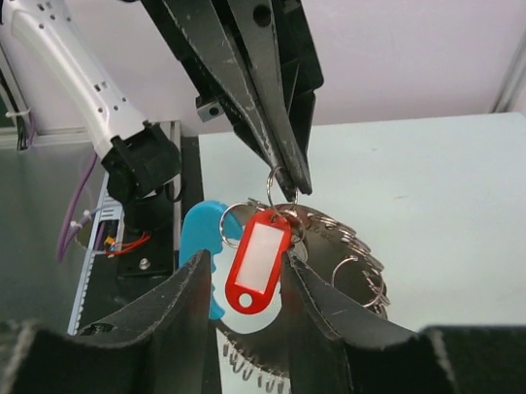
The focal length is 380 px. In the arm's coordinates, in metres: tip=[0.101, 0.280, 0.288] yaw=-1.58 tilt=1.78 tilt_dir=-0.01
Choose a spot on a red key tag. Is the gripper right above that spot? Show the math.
Red key tag: pixel (266, 239)
Where the gripper would land: (245, 285)
Gap right in the image ~ 0.009 m
Gap up in the image ~ 0.015 m
Image right, in the arm's axes = (cos(yaw), sin(yaw)) = (cos(-1.58), sin(-1.58)) = (-0.009, -1.000)
Image up, in the arm's axes = (-sin(yaw), cos(yaw)) = (1.000, -0.009)
Move = gap right * image right + gap up * image up = 0.009 * (-0.009, -1.000) + 0.015 * (1.000, -0.009) = (0.015, -0.009) m
Target = tip + move = (0.101, 0.280) + (0.015, -0.009) = (0.116, 0.271) m
Length of the move = sqrt(0.015**2 + (-0.009)**2) = 0.017 m
Lined up (within 0.02 m)? 0.017 < 0.02, so yes
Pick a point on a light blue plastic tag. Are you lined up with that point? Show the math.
Light blue plastic tag: pixel (201, 222)
Where the gripper would land: (245, 285)
Gap right in the image ~ -0.024 m
Gap up in the image ~ 0.054 m
Image right, in the arm's axes = (cos(yaw), sin(yaw)) = (cos(-1.58), sin(-1.58)) = (-0.009, -1.000)
Image up, in the arm's axes = (-sin(yaw), cos(yaw)) = (1.000, -0.009)
Move = gap right * image right + gap up * image up = -0.024 * (-0.009, -1.000) + 0.054 * (1.000, -0.009) = (0.054, 0.024) m
Target = tip + move = (0.101, 0.280) + (0.054, 0.024) = (0.155, 0.304) m
Length of the move = sqrt(0.054**2 + 0.024**2) = 0.059 m
Lined up (within 0.02 m)? 0.059 >= 0.02, so no
